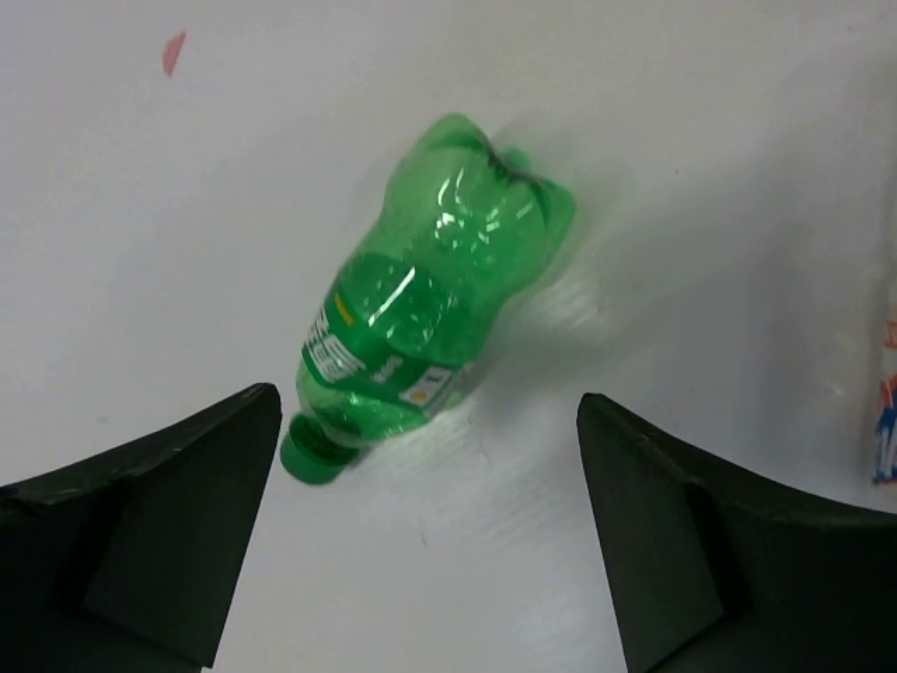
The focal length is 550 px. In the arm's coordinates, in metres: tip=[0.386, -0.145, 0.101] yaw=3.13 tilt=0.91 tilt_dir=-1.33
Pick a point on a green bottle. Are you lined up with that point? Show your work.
Green bottle: at (421, 317)
Where the gripper would land if it went straight down: (496, 379)
Gap right in the image ≈ -0.011 m
Gap up in the image ≈ 0.024 m
Image right, in the arm's axes = (cos(yaw), sin(yaw)) = (cos(3.13), sin(3.13)) = (-1.000, 0.012)
Image up, in the arm's axes = (-sin(yaw), cos(yaw)) = (-0.012, -1.000)
Move = gap right × image right + gap up × image up = -0.011 × (-1.000, 0.012) + 0.024 × (-0.012, -1.000) = (0.011, -0.024) m
Goal = tip + move = (0.386, -0.145) + (0.011, -0.024) = (0.397, -0.169) m
Length of the move = √(0.011² + (-0.024)²) = 0.026 m
Lined up (within 0.02 m)? 0.026 ≥ 0.02, so no
